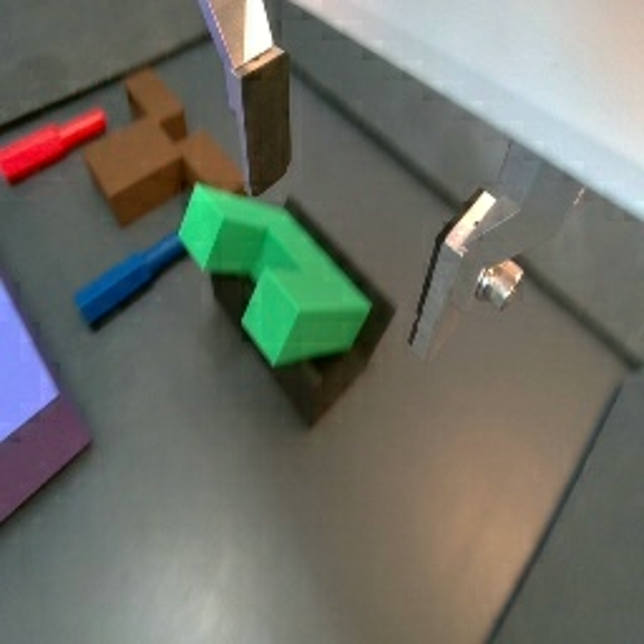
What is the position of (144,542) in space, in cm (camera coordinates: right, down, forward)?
(-10.6, 10.2, 24.4)

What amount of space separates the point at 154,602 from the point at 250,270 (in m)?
0.170

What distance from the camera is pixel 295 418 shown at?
288 millimetres

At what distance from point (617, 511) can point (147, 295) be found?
1.168ft

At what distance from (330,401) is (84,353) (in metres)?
0.190

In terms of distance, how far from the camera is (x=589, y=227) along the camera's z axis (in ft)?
1.123

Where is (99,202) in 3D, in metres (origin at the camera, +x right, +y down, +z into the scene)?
(-0.204, -0.087, 0.371)

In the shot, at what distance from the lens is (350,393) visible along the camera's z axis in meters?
0.300

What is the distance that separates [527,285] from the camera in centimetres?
36.2

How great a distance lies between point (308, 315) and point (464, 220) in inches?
5.18

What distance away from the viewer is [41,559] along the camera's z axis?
0.772 ft

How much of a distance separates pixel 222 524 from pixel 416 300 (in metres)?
0.208

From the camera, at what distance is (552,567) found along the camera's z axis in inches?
9.43

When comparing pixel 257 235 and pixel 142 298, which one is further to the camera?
pixel 142 298

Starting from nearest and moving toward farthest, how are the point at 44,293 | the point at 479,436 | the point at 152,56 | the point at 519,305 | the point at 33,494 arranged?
the point at 33,494 < the point at 479,436 < the point at 44,293 < the point at 519,305 < the point at 152,56

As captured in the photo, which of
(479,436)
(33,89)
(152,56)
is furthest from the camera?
(152,56)

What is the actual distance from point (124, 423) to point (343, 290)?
17.1 centimetres

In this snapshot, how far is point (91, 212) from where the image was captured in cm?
36.4

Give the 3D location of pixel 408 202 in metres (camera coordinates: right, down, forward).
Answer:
(0.096, -0.093, 0.400)

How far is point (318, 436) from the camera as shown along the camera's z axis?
0.283 m

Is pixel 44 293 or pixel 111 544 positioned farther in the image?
pixel 44 293

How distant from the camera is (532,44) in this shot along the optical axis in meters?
0.061
